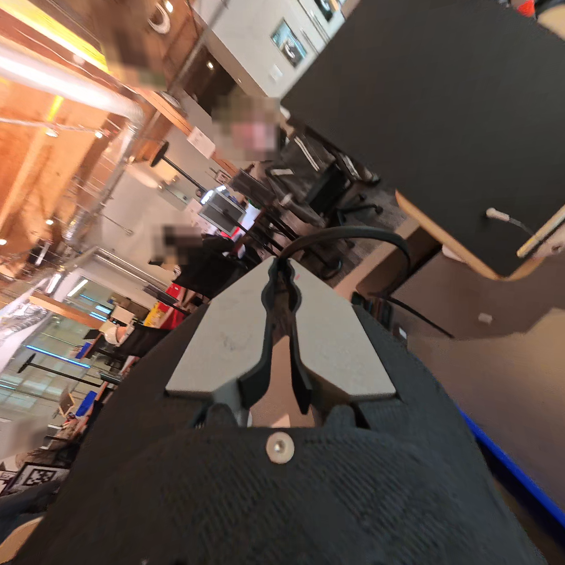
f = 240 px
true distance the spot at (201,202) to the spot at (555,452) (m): 3.1
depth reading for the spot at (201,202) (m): 2.9
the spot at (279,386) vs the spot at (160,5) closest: spot at (279,386)
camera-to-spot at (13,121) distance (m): 2.3
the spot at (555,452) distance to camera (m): 0.3
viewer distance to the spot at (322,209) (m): 2.0
